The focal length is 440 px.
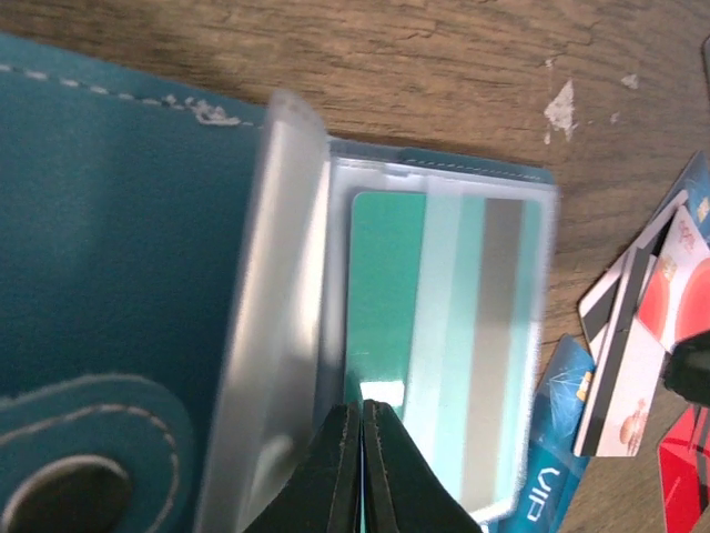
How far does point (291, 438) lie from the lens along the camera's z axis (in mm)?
89

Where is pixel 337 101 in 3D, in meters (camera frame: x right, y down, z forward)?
(-0.005, -0.038, 0.097)

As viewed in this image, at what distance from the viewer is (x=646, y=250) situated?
0.176 m

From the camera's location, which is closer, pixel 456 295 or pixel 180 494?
pixel 180 494

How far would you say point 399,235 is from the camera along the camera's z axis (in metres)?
0.095

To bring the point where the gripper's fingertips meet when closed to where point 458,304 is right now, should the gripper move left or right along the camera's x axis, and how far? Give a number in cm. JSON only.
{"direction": "right", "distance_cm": 2.3}

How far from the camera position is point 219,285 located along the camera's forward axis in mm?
83

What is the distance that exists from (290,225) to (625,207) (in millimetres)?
143

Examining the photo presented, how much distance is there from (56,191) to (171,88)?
27 mm

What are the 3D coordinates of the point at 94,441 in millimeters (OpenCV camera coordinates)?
(-45, 29, 73)

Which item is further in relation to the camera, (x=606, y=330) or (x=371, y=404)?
(x=606, y=330)

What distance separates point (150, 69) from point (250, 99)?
0.018 metres

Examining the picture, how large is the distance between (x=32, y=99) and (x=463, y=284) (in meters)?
0.089

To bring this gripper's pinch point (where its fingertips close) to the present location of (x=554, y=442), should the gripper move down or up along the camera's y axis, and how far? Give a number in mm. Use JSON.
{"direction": "down", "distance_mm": 30}

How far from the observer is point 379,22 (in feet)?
0.328

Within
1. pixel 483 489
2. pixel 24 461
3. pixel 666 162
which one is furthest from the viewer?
pixel 666 162

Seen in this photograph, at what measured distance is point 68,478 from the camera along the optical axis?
70 millimetres

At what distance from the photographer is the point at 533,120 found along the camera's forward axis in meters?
0.132

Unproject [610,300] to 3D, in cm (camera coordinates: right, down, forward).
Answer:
(9.8, 1.2, 16.8)

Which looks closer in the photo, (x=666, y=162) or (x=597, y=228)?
(x=597, y=228)

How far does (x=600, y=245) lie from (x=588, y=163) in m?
0.032

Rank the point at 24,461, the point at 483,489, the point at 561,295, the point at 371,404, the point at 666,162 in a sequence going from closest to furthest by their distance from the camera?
1. the point at 24,461
2. the point at 371,404
3. the point at 483,489
4. the point at 561,295
5. the point at 666,162

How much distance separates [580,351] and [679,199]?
8.6cm

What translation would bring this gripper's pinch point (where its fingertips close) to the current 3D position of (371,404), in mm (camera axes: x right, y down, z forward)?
(2, -7, -7)

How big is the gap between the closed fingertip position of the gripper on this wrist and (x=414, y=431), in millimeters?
17

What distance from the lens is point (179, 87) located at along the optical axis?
7.8cm

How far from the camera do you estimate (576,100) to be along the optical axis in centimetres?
14.2
